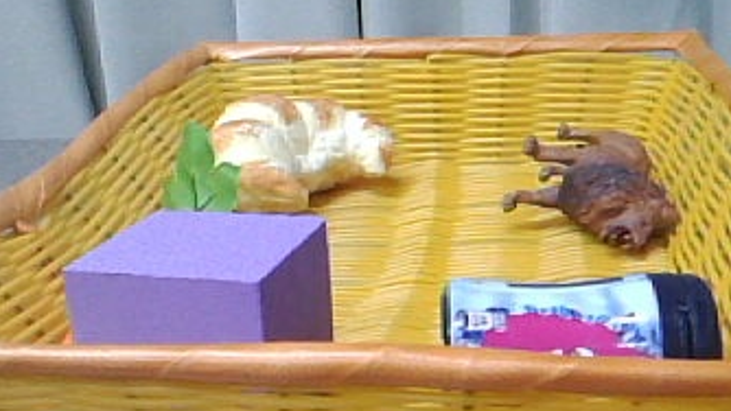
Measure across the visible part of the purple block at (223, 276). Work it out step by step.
Real span ≈ 8.0 cm
Endpoints: (66, 276), (329, 276)
Span in pixels = 329 - 66 = 263 px
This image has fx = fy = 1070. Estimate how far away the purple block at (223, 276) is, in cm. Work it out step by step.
Depth = focal length * real span / span in pixels = 1070 * 8.0 / 263 = 32.5 cm
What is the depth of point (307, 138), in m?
0.54
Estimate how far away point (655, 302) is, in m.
0.31
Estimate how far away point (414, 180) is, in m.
0.58
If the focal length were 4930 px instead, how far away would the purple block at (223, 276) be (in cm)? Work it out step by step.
Depth = focal length * real span / span in pixels = 4930 * 8.0 / 263 = 150.0 cm
